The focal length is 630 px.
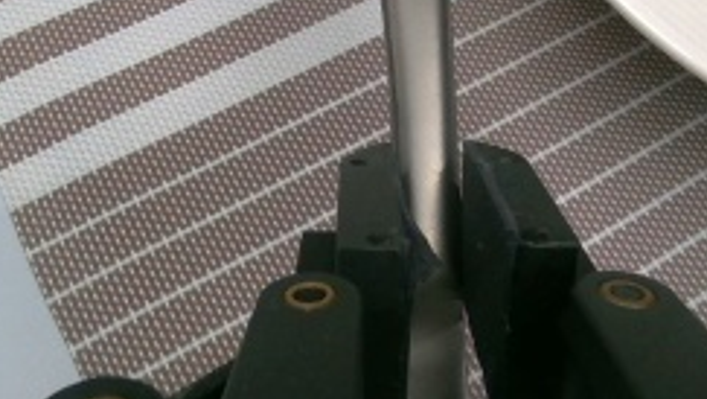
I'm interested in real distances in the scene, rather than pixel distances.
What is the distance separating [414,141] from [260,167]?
7.4 centimetres

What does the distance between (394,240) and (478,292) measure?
0.059ft

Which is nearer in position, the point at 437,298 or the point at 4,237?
the point at 437,298

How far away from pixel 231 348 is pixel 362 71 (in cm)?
7.9

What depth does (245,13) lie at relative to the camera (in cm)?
17.4

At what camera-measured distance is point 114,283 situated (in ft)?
0.503

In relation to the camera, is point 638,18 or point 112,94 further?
point 112,94

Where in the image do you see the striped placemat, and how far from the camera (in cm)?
(187, 85), 16.8 cm

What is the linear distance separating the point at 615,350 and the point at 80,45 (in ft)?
0.515

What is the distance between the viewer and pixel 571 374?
0.075 m

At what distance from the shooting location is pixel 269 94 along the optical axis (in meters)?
0.168

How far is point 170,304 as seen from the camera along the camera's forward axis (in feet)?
0.501

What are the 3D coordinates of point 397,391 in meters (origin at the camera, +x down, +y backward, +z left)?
(0.025, -0.081, -0.006)

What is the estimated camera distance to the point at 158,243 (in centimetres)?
15.6

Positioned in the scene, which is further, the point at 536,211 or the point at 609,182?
the point at 609,182

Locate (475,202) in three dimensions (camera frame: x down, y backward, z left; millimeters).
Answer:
(0, -90, -17)

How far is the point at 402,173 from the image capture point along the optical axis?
0.096 m

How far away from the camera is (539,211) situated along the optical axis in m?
0.081
